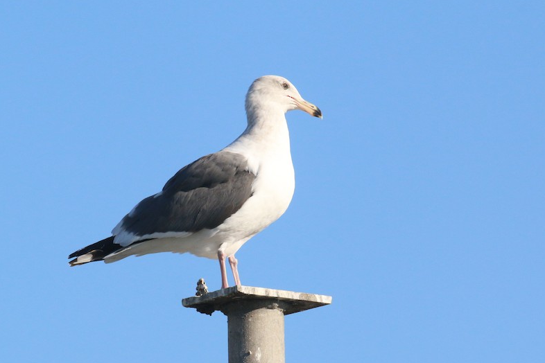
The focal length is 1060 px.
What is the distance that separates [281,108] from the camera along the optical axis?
13598 millimetres

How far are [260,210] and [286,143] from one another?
112 cm

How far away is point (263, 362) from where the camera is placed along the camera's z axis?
1018 cm

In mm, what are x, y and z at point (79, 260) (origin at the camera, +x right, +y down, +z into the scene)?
(-2321, 945, 12719)

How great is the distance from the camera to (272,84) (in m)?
13.7

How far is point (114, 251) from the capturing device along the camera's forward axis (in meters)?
12.8

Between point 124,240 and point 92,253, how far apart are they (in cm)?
43

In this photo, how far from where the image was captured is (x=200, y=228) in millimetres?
12559

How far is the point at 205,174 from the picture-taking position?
1268 centimetres

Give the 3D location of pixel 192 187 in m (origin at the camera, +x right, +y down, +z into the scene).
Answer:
(-0.96, 0.07, 12.78)

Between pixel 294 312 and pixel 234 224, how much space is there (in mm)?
2041

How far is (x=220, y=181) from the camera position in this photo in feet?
41.2

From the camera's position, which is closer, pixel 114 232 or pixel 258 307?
pixel 258 307

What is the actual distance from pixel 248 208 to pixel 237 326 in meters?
2.32

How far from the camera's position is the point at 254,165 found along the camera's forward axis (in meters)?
12.7

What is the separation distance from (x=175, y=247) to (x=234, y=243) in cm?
75

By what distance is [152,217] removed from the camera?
504 inches

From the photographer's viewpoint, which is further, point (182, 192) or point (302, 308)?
point (182, 192)

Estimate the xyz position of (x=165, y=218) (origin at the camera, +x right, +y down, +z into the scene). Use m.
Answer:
(-1.28, 0.44, 12.69)

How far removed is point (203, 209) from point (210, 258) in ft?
2.76
